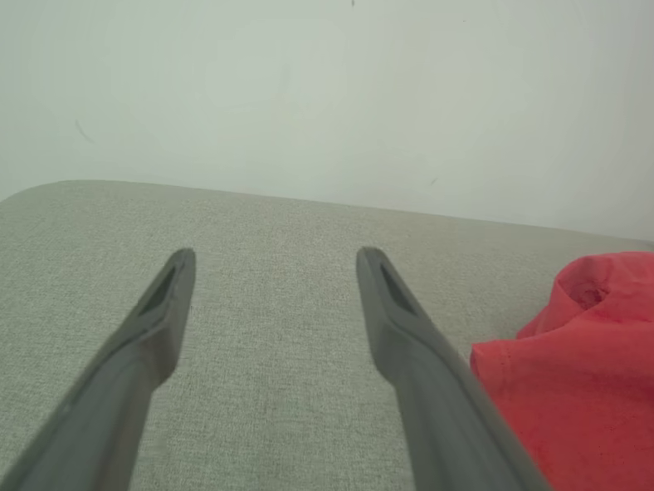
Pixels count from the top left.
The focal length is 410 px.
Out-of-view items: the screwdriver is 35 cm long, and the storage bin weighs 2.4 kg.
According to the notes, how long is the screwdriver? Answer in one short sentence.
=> The screwdriver is 35 cm long.
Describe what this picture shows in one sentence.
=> Two grey gripper fingers reach over a greyish-green textured surface with a crumpled red cloth on the right and a pale wall behind.
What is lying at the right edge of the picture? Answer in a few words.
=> A piece of red fabric
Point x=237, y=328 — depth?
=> approx. 0.281m
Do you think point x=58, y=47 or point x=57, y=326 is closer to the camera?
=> point x=57, y=326
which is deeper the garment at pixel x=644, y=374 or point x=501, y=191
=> point x=501, y=191
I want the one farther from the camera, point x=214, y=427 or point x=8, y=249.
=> point x=8, y=249
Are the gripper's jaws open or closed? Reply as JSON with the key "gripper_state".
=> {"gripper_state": "open"}
